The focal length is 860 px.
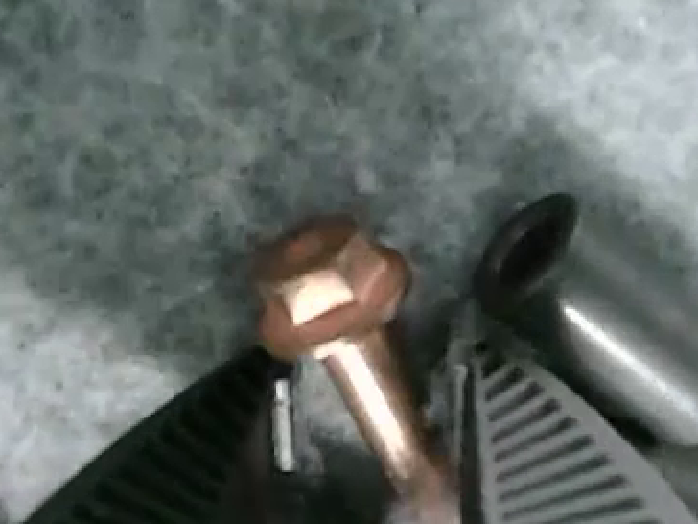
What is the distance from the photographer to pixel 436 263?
11.0 cm

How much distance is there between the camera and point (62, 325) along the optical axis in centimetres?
10.6

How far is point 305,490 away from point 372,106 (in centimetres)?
5.4

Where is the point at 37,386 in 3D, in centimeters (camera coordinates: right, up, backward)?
(-3.9, -1.6, -10.8)

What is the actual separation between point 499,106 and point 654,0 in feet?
0.07

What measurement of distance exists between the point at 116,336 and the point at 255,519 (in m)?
0.03

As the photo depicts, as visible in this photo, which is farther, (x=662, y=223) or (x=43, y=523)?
(x=662, y=223)

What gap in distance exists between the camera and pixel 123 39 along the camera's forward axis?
0.312 feet

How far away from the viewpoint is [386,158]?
0.10 meters

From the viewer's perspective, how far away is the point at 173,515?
0.10 meters

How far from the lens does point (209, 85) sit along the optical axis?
98mm

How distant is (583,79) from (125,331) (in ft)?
0.21

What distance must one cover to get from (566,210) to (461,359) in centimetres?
2.3

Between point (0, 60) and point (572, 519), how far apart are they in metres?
0.08

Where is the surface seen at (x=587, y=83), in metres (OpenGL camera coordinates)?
(0.029, 0.022, -0.105)

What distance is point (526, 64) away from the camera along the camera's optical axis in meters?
0.10

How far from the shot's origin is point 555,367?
10.9cm

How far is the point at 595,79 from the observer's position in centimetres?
10.5

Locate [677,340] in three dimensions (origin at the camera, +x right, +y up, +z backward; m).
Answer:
(0.039, -0.009, -0.105)
